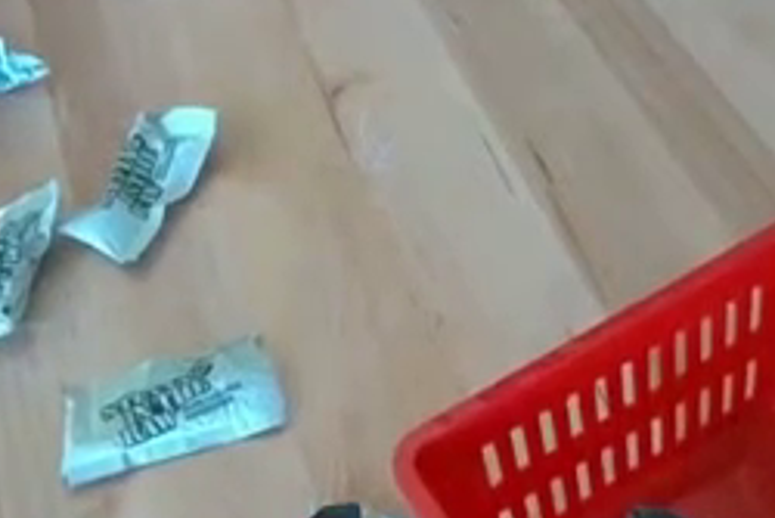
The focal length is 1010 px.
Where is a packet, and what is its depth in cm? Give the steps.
Position in the image: (181, 407)
Edges: (67, 437), (276, 377)
Span in pixels = √((276 - 67)² + (437 - 377)²) = 217 px
Real span ≈ 5.8 cm
Depth = focal length · real span / span in pixels = 1010 · 5.8 / 217 = 27.0 cm
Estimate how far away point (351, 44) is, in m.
0.347
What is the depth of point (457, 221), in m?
0.300
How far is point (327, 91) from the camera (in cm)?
33.6
